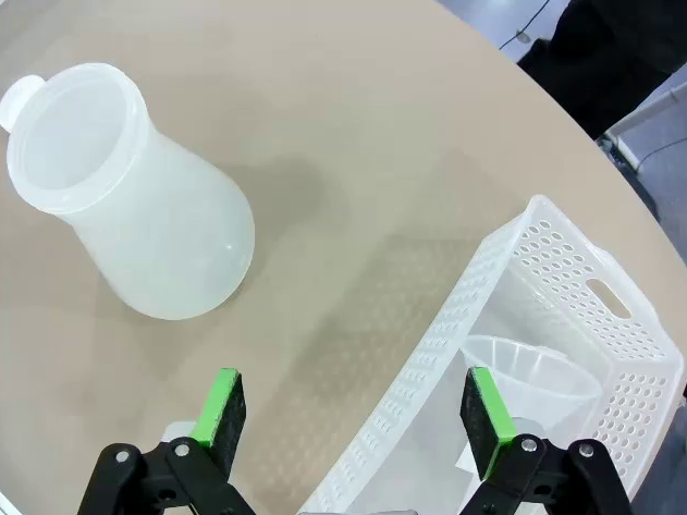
<question>How much distance separates the camera from the translucent funnel at 532,380? Give it in mm. Use a full sentence.</question>
<answer>Measured from the camera, the translucent funnel at 532,380 is 282 mm away.</answer>
<question>How much distance separates the camera from pixel 129,434? Give it in mm. Use a full sentence.</question>
<answer>Measured from the camera, pixel 129,434 is 225 mm away.</answer>
<question>How much distance separates the camera from pixel 224,76? Give it in mm. Use a full sentence.</question>
<answer>Measured from the camera, pixel 224,76 is 279 mm away.</answer>
<question>How much distance separates the camera from pixel 171,392? Give it in mm. Use a full sentence.</question>
<answer>Measured from the camera, pixel 171,392 is 237 mm away.</answer>
<question>How much distance separates the camera from pixel 85,457? Give it in mm. Use a full sentence.</question>
<answer>Measured from the camera, pixel 85,457 is 215 mm away.</answer>
<question>How much distance separates the camera from pixel 90,161? Give it in mm. Use a full sentence.</question>
<answer>Measured from the camera, pixel 90,161 is 93 mm away.</answer>
